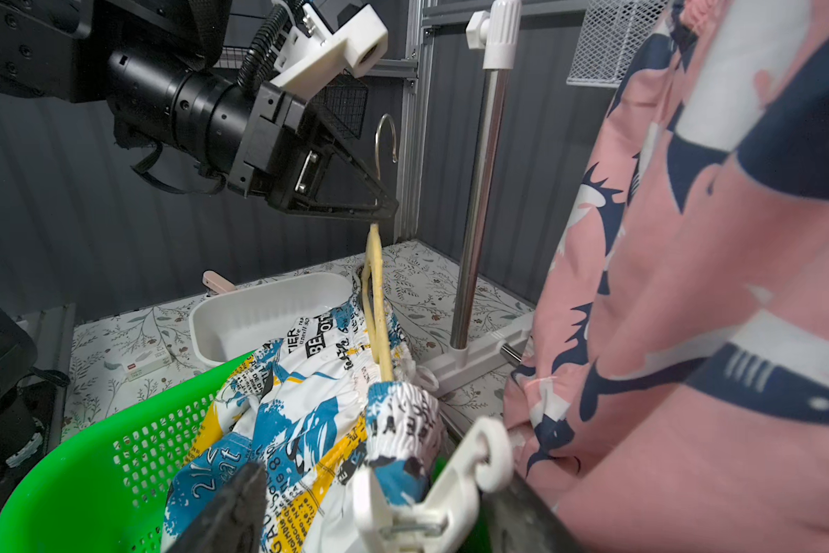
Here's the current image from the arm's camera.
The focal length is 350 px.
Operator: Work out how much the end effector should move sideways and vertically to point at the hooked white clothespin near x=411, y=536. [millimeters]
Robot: 8 millimetres to the right and 12 millimetres down should do it.
